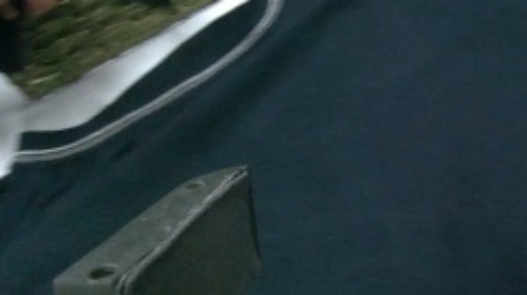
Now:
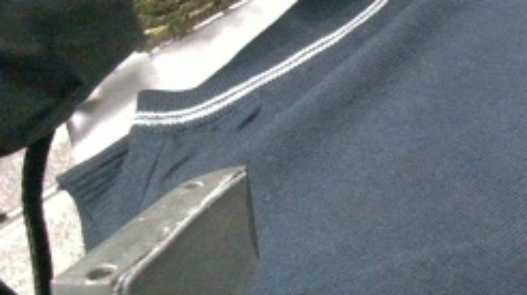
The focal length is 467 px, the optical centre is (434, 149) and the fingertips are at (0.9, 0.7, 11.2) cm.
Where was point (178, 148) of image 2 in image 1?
[56, 180]
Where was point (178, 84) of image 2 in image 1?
[60, 124]
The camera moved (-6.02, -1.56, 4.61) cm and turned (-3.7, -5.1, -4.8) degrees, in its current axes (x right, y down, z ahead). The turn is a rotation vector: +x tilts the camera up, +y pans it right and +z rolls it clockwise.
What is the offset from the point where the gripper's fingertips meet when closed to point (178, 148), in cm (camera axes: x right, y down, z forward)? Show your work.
Match in image 1: (56, 180)
Lens distortion: small
Without the rotation = (56, 180) rotated by (3.7, 5.1, 4.8) degrees = (120, 121)
Disparity in x = 120 - 178 = -58 px
Pixels from centre = 120 - 434 = -314 px
Depth = (focal length * move right - pixels from centre * move ahead) / disparity = (467 * (-6.02) - (-314) * 4.61) / (-58) = (-2811.34 - (-1447.54)) / (-58) = -1363.8 / (-58) = 23.5 cm
Right of the camera = (x - centre x) * depth / focal length = (178 - 434) * 23.5 / 467 = -12.9 cm
Down from the camera = (y - centre y) * depth / focal length = (148 - 149) * 23.5 / 467 = -0.1 cm
Offset = (right, down, depth) - fingertips = (-12.9, -0.1, 23.5) - (0.9, 0.7, 11.2) = (-13.8, -0.8, 12.3) cm
Between the fingers? no
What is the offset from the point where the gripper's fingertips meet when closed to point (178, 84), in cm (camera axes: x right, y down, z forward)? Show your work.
Match in image 1: (60, 124)
Lens distortion: small
Without the rotation = (60, 124) rotated by (3.7, 5.1, 4.8) degrees = (126, 68)
Disparity in x = 126 - 178 = -52 px
Pixels from centre = 126 - 434 = -308 px
Depth = (focal length * move right - pixels from centre * move ahead) / disparity = (467 * (-6.02) - (-308) * 4.61) / (-52) = (-2811.34 - (-1419.88)) / (-52) = -1391.46 / (-52) = 26.8 cm
Right of the camera = (x - centre x) * depth / focal length = (178 - 434) * 26.8 / 467 = -14.7 cm
Down from the camera = (y - centre y) * depth / focal length = (84 - 149) * 26.8 / 467 = -3.7 cm
Offset = (right, down, depth) - fingertips = (-14.7, -3.7, 26.8) - (0.9, 0.7, 11.2) = (-15.6, -4.4, 15.6) cm
Between the fingers? no
